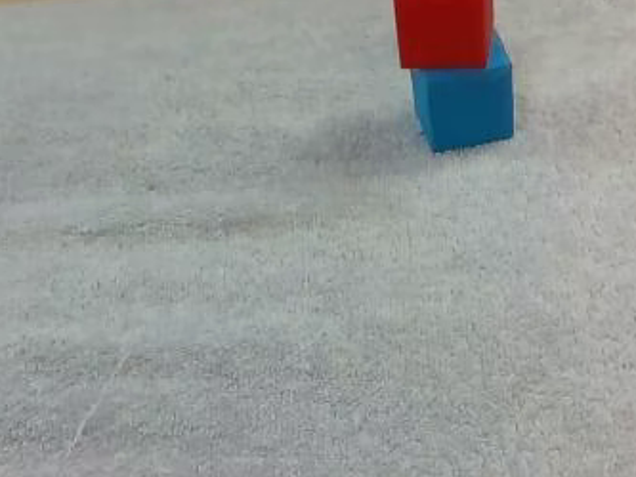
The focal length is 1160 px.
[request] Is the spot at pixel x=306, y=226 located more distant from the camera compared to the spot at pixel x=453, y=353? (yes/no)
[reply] yes
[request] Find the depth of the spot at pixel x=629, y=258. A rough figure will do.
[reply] approximately 475 millimeters
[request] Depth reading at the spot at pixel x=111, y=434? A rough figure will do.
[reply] approximately 434 millimeters
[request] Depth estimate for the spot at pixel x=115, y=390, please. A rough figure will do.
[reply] approximately 452 millimeters
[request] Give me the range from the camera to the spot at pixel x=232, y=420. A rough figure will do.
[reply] approximately 432 millimeters
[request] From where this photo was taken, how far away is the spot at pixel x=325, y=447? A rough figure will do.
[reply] approximately 416 millimeters
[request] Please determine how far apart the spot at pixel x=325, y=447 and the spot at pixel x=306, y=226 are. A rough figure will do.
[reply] approximately 129 millimeters
